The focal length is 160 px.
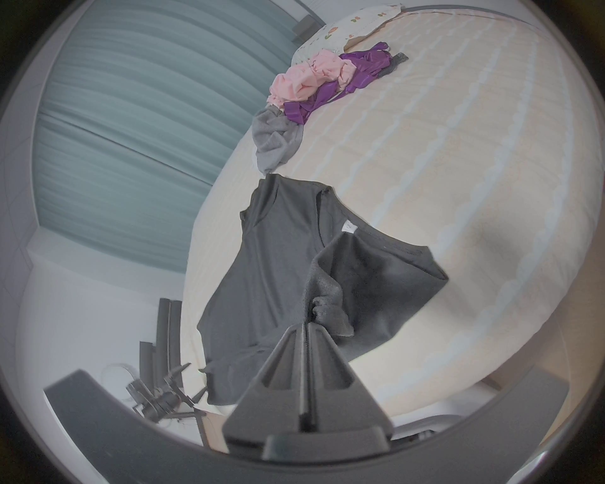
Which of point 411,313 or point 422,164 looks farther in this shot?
point 422,164

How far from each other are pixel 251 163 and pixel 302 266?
0.519m

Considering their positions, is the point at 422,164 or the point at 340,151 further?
the point at 340,151

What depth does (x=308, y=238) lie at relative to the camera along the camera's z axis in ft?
0.802

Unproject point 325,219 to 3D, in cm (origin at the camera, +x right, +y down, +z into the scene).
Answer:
(3.5, -3.2, 23.4)

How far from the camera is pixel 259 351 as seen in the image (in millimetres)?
244

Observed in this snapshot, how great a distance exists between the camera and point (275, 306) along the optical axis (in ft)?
0.826

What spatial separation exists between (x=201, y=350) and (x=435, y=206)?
720 mm

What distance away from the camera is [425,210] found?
0.470 ft

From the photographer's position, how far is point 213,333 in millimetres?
397

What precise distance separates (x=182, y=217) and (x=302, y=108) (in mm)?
1873

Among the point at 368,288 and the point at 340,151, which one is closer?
the point at 368,288

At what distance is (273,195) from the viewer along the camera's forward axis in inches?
13.41

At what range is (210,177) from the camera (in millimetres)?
1439

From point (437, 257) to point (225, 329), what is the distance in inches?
17.14

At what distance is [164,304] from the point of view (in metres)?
1.715

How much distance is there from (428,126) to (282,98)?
0.364m

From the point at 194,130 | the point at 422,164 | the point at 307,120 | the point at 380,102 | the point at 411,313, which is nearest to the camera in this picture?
the point at 411,313

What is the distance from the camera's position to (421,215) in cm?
14.5

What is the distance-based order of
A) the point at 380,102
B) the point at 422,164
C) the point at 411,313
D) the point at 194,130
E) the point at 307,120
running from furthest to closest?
the point at 194,130 > the point at 307,120 > the point at 380,102 > the point at 422,164 > the point at 411,313

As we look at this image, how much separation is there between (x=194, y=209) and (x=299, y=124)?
5.638 ft

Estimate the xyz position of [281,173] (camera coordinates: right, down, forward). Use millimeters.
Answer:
(-48, -165, 375)

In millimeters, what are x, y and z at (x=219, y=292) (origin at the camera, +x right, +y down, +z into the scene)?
(-235, 144, 427)
